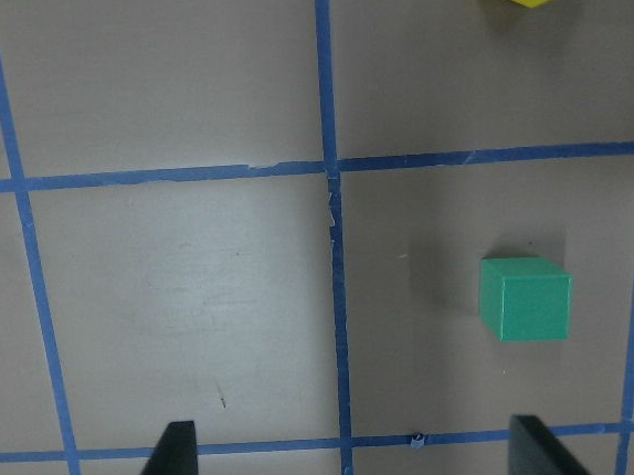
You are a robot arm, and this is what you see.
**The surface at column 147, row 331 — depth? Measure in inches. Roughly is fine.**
About 16 inches.

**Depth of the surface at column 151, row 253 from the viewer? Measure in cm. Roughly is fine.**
About 40 centimeters.

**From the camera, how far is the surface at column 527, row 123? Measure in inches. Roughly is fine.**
About 15 inches.

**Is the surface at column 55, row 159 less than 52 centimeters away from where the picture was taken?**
Yes.

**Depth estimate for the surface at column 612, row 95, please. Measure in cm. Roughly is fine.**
About 38 centimeters.

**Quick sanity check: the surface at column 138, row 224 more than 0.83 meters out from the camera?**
No.

